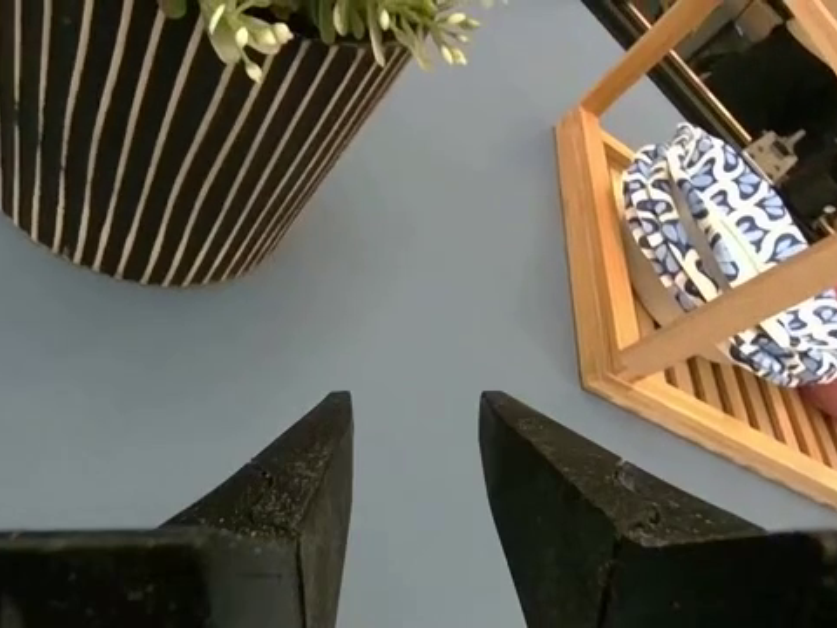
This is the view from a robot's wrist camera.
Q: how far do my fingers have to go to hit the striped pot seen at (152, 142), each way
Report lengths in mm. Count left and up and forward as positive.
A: (+68, +48, +62)
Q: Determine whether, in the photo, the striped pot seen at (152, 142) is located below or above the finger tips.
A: above
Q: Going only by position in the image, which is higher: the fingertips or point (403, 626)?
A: the fingertips
